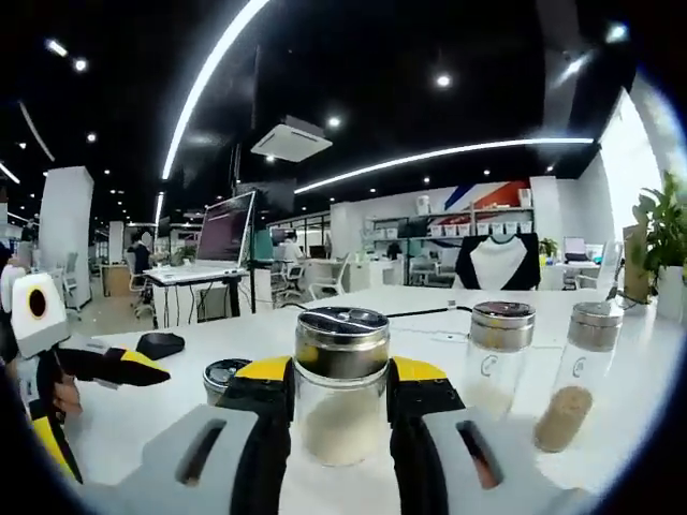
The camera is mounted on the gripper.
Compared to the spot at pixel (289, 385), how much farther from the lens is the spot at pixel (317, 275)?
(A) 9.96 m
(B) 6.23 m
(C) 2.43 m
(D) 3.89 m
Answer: (D)
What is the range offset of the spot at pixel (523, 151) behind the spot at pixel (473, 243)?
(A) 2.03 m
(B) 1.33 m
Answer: (A)
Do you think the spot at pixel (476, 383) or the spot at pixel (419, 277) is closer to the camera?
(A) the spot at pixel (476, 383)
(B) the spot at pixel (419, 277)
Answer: (A)
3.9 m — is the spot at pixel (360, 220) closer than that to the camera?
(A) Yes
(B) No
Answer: (B)
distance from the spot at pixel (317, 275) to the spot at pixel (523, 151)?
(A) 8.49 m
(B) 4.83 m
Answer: (B)
